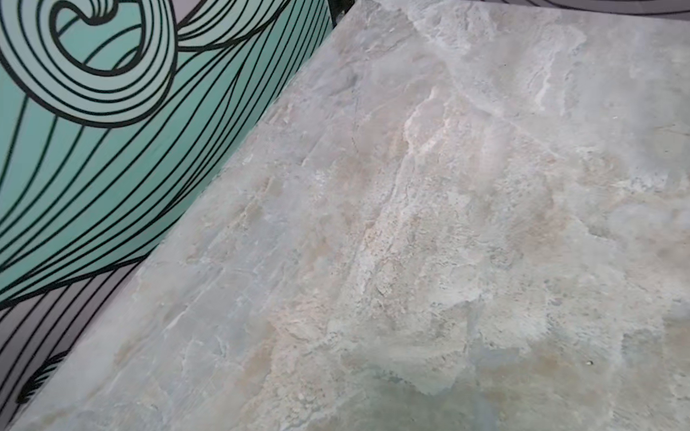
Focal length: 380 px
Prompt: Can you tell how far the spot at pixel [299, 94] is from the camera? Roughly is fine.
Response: I'd estimate 13 inches.

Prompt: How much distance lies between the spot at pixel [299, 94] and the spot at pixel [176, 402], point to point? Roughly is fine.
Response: Just about 9 inches.

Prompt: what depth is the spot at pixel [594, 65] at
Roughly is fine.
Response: That's 11 inches.

